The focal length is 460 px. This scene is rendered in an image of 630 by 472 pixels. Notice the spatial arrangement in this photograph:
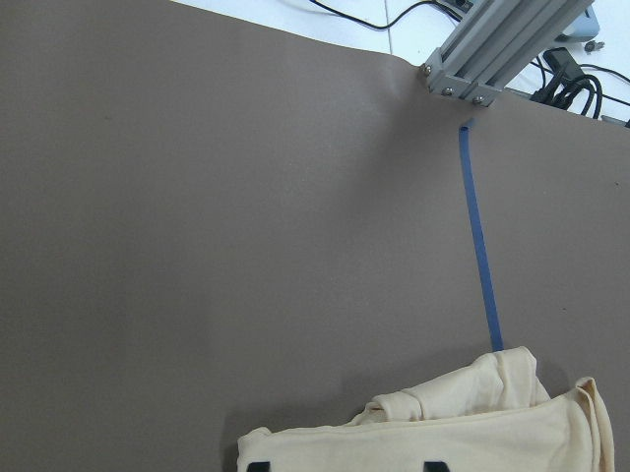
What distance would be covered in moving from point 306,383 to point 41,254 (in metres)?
0.164

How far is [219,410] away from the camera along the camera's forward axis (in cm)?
24.7

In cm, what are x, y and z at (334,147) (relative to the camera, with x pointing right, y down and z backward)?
(1.4, -7.0, -34.7)

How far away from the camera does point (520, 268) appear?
0.365 m

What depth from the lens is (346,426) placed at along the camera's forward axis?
267 mm

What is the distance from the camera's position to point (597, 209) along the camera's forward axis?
1.404 ft

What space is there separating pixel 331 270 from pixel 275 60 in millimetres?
176

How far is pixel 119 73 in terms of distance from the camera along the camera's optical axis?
12.10 inches

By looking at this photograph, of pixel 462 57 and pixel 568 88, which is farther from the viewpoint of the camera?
pixel 568 88

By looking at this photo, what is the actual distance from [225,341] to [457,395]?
15.4cm

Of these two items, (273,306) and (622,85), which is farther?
(622,85)

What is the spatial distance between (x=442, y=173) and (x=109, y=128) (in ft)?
0.821

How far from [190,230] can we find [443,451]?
20.6cm

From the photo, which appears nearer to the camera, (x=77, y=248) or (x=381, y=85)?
(x=77, y=248)

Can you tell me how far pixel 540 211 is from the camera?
39.9cm

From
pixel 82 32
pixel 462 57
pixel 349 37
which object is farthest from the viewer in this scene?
pixel 349 37

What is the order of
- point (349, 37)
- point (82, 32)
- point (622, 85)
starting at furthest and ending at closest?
point (622, 85) > point (349, 37) > point (82, 32)

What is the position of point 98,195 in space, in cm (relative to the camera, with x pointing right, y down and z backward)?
(-12.8, -2.6, -27.1)

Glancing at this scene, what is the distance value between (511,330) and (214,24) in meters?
0.323

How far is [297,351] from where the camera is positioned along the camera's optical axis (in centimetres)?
27.5

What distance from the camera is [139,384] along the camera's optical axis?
0.239 m

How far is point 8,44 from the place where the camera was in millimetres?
287

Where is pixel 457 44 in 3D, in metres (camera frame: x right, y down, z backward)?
(0.115, -0.158, -0.371)
